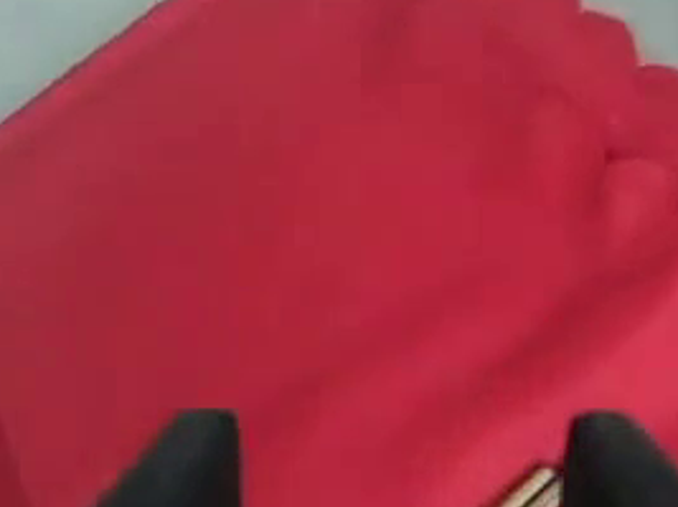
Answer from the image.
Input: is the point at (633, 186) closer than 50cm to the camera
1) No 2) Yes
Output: 2
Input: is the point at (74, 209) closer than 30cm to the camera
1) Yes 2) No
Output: 2
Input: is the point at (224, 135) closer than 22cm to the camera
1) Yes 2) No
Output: 2
